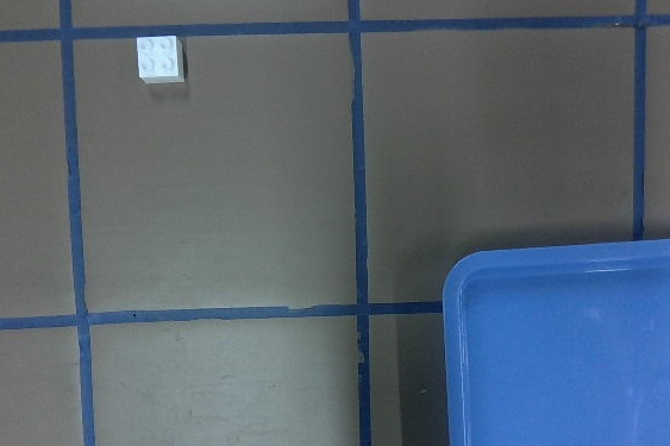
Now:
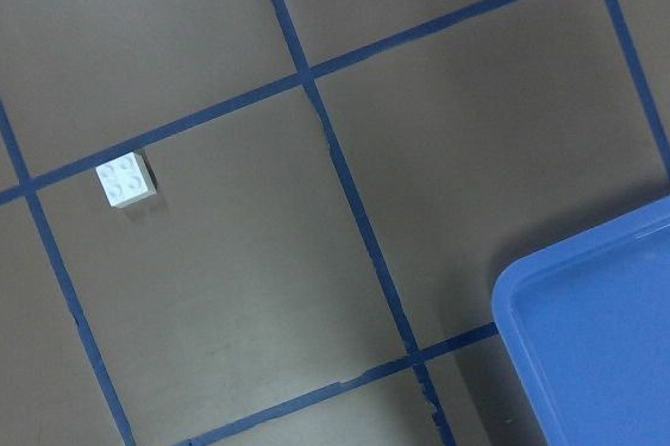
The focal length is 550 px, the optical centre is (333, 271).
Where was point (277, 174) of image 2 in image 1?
[298, 103]
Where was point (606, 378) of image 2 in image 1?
[518, 383]
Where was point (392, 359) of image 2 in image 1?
[341, 303]
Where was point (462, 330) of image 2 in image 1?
[410, 298]
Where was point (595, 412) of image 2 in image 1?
[499, 409]
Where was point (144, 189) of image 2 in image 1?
[175, 73]
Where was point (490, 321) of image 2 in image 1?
[439, 300]
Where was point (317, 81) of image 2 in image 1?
[362, 35]
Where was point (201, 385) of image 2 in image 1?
[163, 267]
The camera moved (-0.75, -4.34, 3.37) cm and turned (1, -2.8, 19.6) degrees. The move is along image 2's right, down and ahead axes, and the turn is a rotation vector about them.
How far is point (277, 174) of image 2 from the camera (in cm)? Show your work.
Same point in image 1: (298, 103)
Lens distortion: small
Corrected for the turn = (298, 103) rotated by (-1, 2.8, -19.6) degrees = (272, 131)
Disparity in y = 131 - 174 = -43 px
Pixels from centre = 131 - 271 = -140 px
Depth = (focal length · move down - pixels from centre · move ahead) / disparity = (550 · (-4.34) - (-140) · 3.37) / (-43) = (-2387 - (-471.8)) / (-43) = -1915.2 / (-43) = 44.5 cm
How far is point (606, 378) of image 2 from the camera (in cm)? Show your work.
Same point in image 1: (518, 383)
Lens distortion: small
Corrected for the turn = (518, 383) rotated by (-1, 2.8, -19.6) degrees = (578, 320)
Disparity in y = 320 - 378 = -58 px
Pixels from centre = 320 - 271 = 49 px
Depth = (focal length · move down - pixels from centre · move ahead) / disparity = (550 · (-4.34) - 49 · 3.37) / (-58) = (-2387 - 165.13) / (-58) = -2552.13 / (-58) = 44.0 cm
